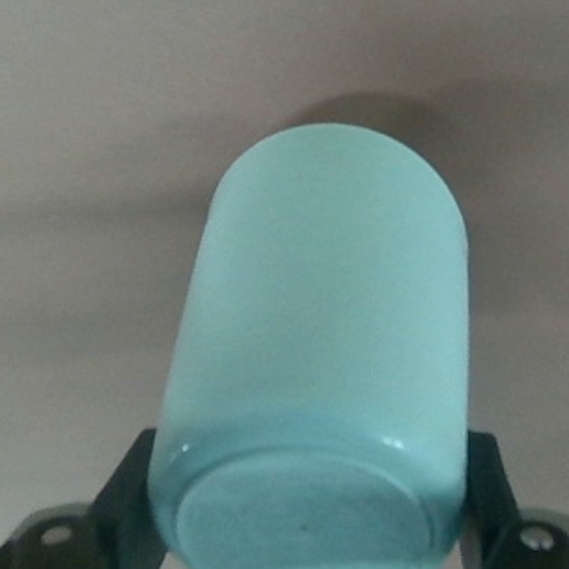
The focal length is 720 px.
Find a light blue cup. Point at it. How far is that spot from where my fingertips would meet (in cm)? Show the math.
Where the fingertips would meet: at (322, 467), depth ≈ 16.4 cm
Light blue cup: at (310, 461), depth ≈ 11.9 cm
Forward = object depth - fingertip depth = 11.9 - 16.4 = -4.5 cm
Right of the fingertips ≈ 0.1 cm
Down from the fingertips ≈ -1.7 cm
Straight-line distance = √(forward² + right² + down²) = √((-4.5)² + 0.1² + (-1.7)²) = 4.8 cm
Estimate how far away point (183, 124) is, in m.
0.217
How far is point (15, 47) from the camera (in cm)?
20.8
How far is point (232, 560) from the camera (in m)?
0.132
